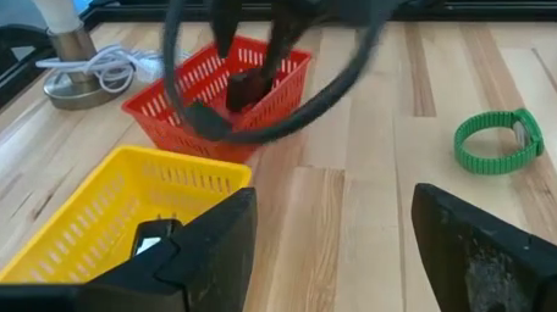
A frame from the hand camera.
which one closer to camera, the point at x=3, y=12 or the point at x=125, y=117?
point at x=125, y=117
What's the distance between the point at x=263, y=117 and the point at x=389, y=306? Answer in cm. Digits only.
18.2
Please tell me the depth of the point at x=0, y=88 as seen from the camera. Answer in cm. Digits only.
48.2
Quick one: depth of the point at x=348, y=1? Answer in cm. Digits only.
21.9
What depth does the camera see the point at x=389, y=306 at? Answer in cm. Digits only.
25.5
